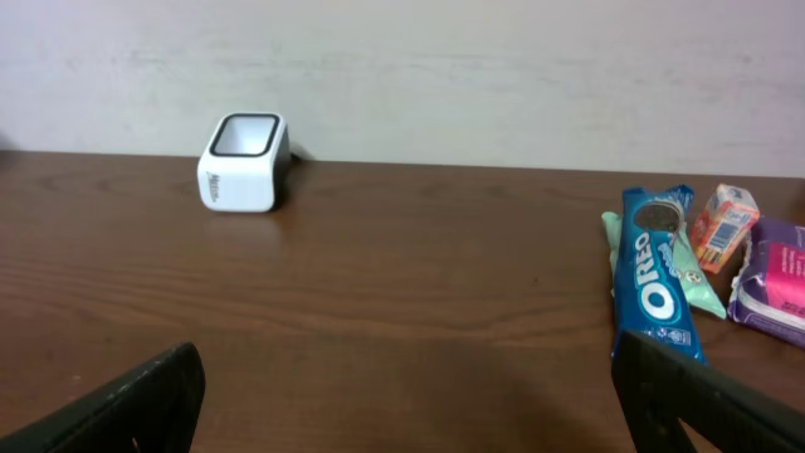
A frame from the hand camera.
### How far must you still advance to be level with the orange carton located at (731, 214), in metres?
Roughly 0.27 metres ahead of the tips.

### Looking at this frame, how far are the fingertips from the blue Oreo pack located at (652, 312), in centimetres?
Around 28 centimetres, I'd say.

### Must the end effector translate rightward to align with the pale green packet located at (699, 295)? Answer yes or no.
yes

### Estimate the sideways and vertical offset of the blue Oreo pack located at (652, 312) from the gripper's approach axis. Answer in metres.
You'd move 0.19 metres right and 0.11 metres down.

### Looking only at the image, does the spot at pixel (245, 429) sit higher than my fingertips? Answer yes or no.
No.

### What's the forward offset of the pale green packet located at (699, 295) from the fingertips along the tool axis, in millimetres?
Around 212 millimetres to go.

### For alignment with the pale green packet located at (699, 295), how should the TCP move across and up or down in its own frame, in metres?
Move 0.25 metres right and 0.12 metres down.

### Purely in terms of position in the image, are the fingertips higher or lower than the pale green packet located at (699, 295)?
The fingertips are lower in the image.

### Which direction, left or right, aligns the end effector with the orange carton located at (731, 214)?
Confirmed: right.

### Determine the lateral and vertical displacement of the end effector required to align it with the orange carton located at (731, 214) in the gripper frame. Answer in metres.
It's 0.30 metres right and 0.07 metres down in the gripper's frame.

